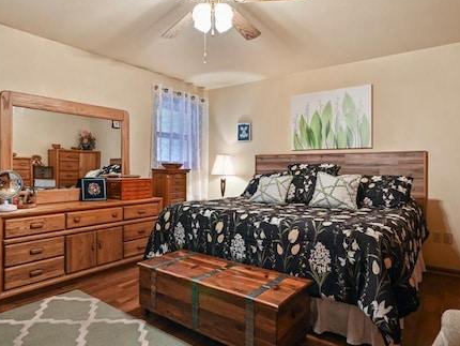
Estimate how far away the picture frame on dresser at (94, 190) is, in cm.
346.3
